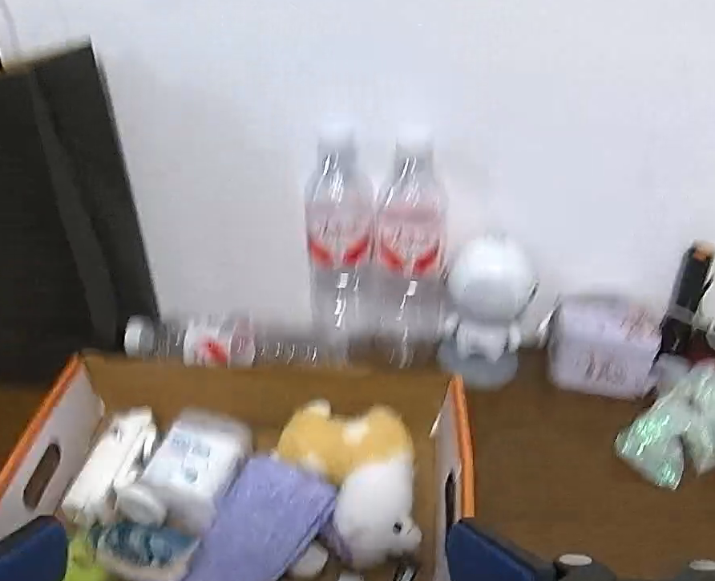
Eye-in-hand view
* **distance camera to the ribbed purple cloth seen at 258,524 (inches):** 14.8
* **fuzzy plush toy pixel:** 362,453
* **estimated 3D distance, the spot at pixel 624,51 to the grained wooden table seen at 564,494 (inches):** 15.1
* **front-most of the spot at pixel 117,460, the spot at pixel 166,229:** spot at pixel 117,460
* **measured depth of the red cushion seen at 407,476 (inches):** red cushion not found
* **the spot at pixel 691,219 depth value (inches):** 21.2
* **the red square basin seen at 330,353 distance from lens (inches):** not found
